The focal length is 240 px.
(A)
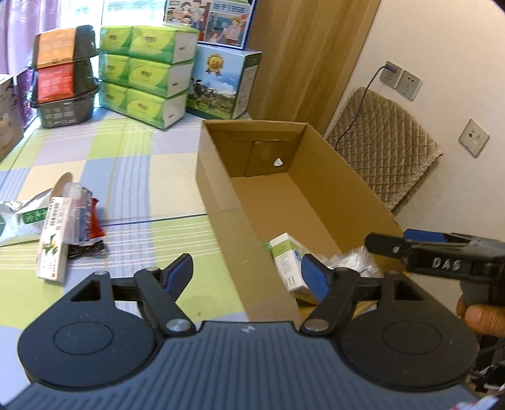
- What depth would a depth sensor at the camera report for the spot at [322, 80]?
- It's 79.6 centimeters away.
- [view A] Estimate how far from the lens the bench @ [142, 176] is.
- 41.4 centimeters from the camera.
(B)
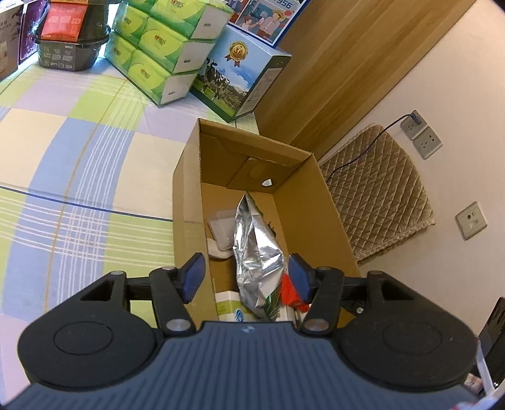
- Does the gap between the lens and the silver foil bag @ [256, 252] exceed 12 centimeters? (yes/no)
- yes
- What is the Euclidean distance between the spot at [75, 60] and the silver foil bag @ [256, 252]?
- Just about 54.9 centimeters.
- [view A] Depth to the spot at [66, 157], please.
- It's 39.2 centimeters away.
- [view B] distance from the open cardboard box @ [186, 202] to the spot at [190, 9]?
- 34.2 centimeters
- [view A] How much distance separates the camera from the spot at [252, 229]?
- It's about 22.5 centimeters away.
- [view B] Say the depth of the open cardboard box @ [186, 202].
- It's 27.2 centimeters away.
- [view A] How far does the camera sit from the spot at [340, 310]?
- Looks like 6.6 centimeters.
